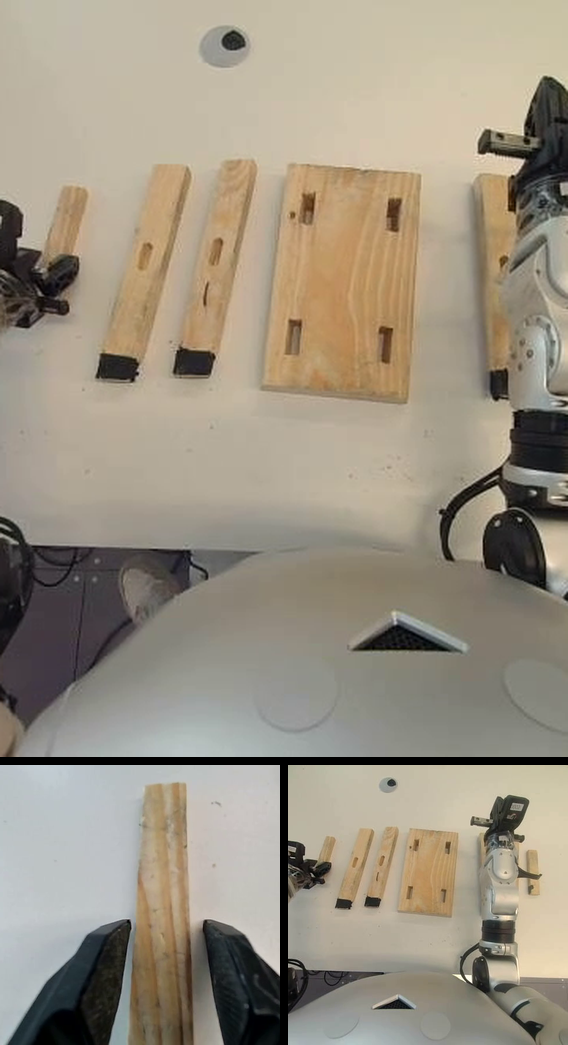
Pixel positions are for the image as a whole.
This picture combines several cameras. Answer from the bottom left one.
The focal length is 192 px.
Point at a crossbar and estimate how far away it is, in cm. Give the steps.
Location: (163, 867)
Edges: (136, 913), (189, 913)
Size in pixels = 189 - 136 = 53 px
True size ≈ 2.6 cm
Depth = focal length * true size / size in pixels = 192 * 2.6 / 53 = 9.4 cm
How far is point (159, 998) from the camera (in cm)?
8.3
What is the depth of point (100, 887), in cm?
10.5
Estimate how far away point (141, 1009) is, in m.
0.084
